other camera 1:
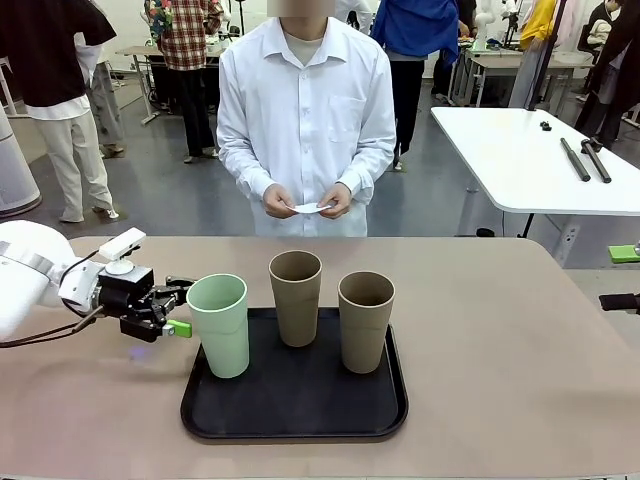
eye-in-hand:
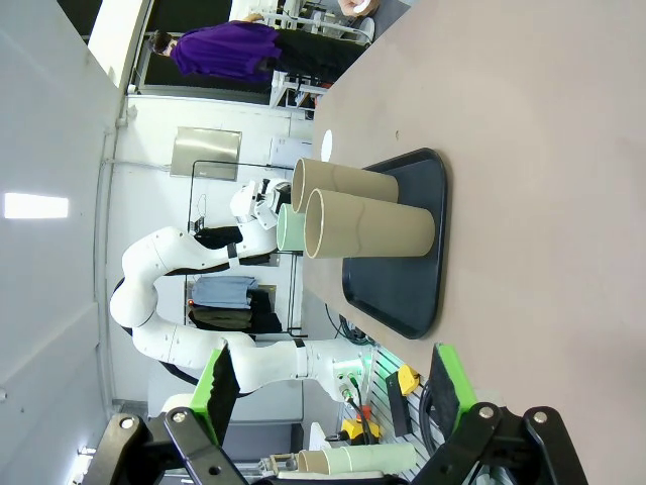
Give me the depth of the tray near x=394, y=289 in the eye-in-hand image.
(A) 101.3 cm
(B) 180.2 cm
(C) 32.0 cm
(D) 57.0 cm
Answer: D
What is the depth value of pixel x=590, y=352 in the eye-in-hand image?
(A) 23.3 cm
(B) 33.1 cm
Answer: A
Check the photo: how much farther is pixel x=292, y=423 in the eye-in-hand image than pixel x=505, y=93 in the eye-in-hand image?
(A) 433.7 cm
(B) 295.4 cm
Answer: A
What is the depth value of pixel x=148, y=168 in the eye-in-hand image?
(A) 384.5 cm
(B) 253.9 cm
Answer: A
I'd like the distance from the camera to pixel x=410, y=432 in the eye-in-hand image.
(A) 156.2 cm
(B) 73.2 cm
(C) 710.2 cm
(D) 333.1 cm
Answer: B
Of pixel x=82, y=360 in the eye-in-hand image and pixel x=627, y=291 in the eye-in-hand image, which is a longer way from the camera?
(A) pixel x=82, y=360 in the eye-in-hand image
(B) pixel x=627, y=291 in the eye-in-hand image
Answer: A
